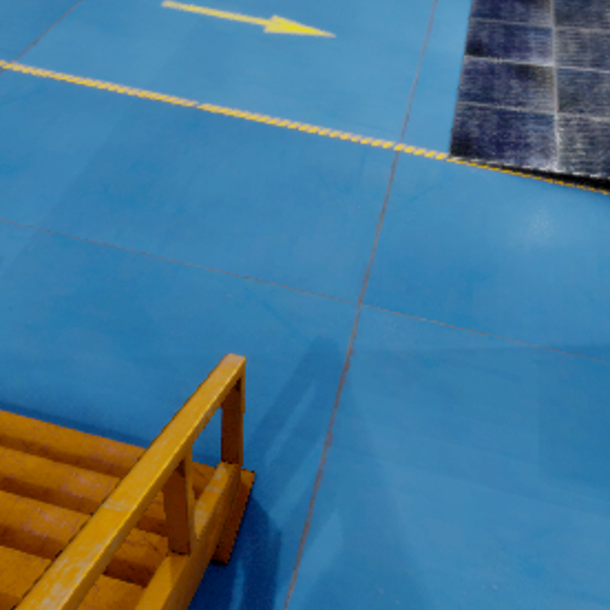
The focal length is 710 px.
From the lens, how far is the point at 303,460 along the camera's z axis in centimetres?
438

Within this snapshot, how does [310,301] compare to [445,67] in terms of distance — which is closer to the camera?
[310,301]

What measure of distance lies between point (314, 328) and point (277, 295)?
1.32 ft

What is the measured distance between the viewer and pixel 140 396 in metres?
4.58

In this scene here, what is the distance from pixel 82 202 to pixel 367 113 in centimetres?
292

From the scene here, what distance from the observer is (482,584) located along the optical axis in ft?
13.1

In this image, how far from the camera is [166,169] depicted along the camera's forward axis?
609 centimetres

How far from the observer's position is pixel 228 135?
6.48m

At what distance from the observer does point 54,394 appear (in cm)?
454

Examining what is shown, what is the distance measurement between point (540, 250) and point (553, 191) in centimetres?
86

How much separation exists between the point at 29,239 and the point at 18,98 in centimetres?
200

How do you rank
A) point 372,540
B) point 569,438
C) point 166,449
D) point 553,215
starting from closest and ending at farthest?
point 166,449, point 372,540, point 569,438, point 553,215

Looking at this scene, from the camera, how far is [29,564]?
3070mm

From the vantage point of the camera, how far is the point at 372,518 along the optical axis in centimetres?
418

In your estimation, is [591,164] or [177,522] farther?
[591,164]

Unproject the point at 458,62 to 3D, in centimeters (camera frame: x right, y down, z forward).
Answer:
(173, -275, 774)

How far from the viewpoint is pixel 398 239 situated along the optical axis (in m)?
5.74

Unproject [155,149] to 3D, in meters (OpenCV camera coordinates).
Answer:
(-1.34, -1.42, 6.26)

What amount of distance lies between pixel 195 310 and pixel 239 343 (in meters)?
0.43

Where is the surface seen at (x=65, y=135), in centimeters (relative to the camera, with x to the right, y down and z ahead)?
(-216, -155, 628)

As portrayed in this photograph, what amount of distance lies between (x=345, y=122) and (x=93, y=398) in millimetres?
3698

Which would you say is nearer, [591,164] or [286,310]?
[286,310]

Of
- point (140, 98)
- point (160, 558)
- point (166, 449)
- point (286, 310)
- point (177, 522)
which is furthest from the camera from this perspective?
point (140, 98)
